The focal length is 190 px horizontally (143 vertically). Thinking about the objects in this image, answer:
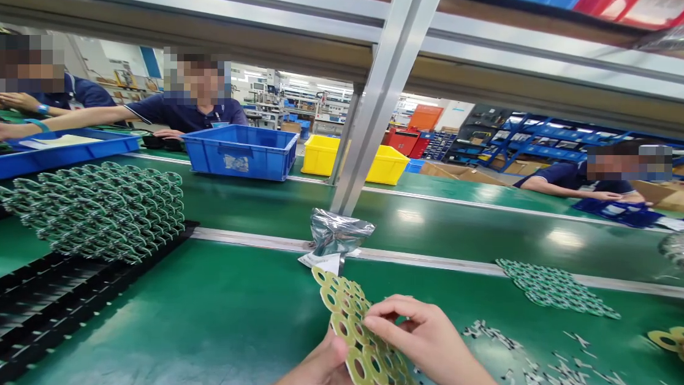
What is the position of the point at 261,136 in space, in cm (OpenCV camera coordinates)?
(-44.1, -40.6, 104.6)

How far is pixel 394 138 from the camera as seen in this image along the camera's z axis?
478.7 centimetres

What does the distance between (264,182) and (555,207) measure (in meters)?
1.67

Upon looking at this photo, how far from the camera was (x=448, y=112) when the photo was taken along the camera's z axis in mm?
4925

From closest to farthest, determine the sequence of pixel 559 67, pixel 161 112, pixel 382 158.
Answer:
pixel 559 67 < pixel 382 158 < pixel 161 112

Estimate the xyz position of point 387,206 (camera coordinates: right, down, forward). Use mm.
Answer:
(501, 214, 2186)

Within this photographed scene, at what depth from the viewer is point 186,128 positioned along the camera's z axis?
1.02m

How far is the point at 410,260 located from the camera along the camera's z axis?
455 millimetres

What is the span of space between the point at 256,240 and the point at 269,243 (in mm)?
31

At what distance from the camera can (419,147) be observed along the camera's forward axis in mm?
5327

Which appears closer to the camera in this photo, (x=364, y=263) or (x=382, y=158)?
(x=364, y=263)

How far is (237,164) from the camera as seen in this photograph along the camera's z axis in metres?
0.68

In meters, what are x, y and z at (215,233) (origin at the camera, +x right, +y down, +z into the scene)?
(-0.289, 0.125, 0.419)

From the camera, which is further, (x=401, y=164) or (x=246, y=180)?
(x=401, y=164)

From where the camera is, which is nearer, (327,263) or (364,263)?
(327,263)

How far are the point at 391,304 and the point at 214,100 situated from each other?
4.239ft

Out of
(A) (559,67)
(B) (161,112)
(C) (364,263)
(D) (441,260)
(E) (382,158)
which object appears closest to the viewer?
(A) (559,67)

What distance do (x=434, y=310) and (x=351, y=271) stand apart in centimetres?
19.8

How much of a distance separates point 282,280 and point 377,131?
346 mm

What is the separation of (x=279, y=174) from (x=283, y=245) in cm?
40.9

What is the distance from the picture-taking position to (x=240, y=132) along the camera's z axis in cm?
99.3

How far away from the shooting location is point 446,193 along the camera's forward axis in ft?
3.55

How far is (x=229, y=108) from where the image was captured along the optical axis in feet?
3.38
